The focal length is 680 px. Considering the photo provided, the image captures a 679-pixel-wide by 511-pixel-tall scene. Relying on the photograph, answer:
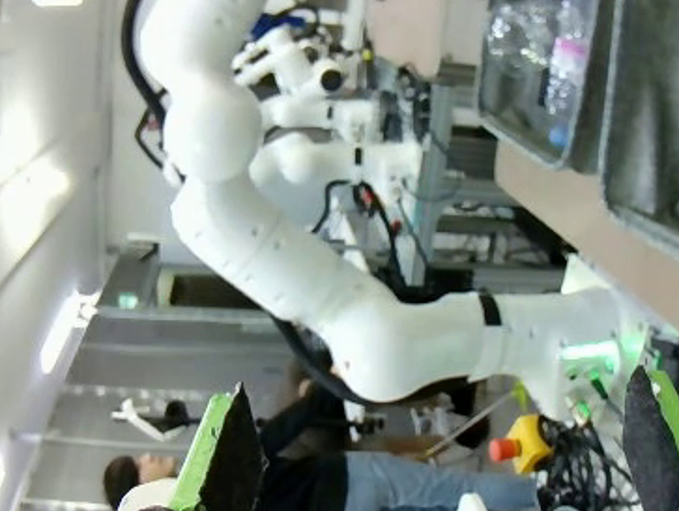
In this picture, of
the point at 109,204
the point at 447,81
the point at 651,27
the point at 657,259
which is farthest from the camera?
the point at 109,204

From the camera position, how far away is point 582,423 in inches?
34.82

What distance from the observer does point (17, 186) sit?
346.0cm

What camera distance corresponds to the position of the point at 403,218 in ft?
6.513

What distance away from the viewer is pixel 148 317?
4829 mm

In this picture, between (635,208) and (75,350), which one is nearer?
(635,208)

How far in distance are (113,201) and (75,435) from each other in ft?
6.669

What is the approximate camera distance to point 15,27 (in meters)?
3.306

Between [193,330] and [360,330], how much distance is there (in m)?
4.297

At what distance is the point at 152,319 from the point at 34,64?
205.1cm

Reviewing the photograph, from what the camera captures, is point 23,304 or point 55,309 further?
point 55,309

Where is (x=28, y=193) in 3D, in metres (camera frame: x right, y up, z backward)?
(-1.767, 0.329, -3.615)

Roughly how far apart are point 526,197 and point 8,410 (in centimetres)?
329.4

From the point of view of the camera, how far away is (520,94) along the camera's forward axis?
86.5 centimetres

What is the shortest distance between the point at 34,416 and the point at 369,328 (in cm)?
348.0

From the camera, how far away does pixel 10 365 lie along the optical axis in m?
3.389

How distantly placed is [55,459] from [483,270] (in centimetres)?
280.8

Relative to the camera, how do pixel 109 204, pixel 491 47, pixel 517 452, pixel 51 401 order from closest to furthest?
pixel 491 47 → pixel 517 452 → pixel 51 401 → pixel 109 204

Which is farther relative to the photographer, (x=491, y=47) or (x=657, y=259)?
(x=491, y=47)

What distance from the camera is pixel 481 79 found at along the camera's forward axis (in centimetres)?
85.8

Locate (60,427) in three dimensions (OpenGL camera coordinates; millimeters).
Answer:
(-1691, -1044, -3836)

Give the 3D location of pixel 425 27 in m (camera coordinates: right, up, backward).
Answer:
(0.246, 0.667, -1.919)

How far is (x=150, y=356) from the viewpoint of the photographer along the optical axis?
14.982ft
